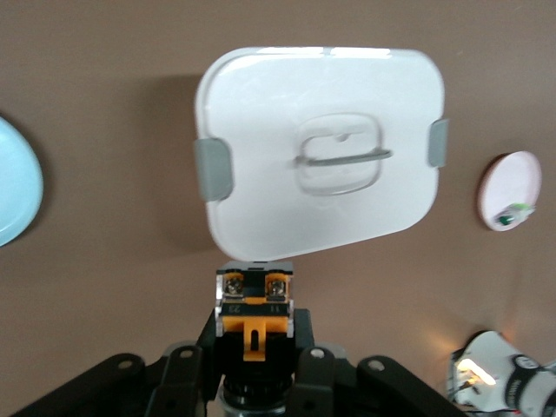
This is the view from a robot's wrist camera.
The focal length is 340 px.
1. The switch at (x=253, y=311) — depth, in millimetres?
about 130mm
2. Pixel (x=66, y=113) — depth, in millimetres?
about 417mm
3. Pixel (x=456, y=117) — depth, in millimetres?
about 668mm
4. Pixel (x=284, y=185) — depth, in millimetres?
about 387mm
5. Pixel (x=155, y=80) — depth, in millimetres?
about 446mm
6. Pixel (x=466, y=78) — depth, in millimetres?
about 654mm
